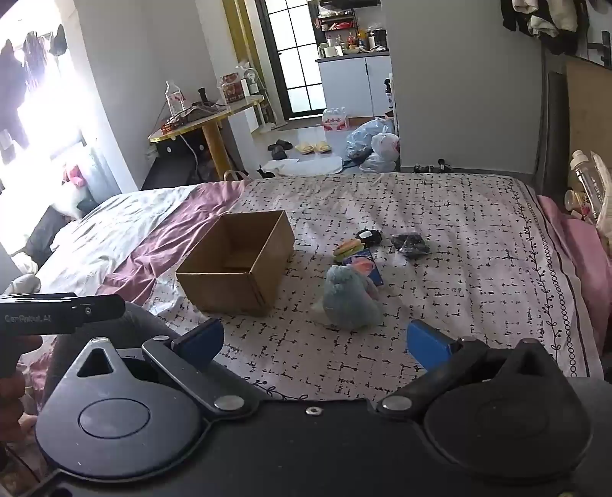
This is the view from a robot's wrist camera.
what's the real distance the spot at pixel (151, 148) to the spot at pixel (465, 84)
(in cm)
The Euclidean distance from the spot at pixel (151, 148) to the spot at pixel (465, 84) measures 192.1 cm.
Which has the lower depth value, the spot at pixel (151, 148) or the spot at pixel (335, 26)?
Between the spot at pixel (151, 148) and the spot at pixel (335, 26), the one that comes first in depth is the spot at pixel (151, 148).
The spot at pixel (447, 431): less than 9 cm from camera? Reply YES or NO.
YES
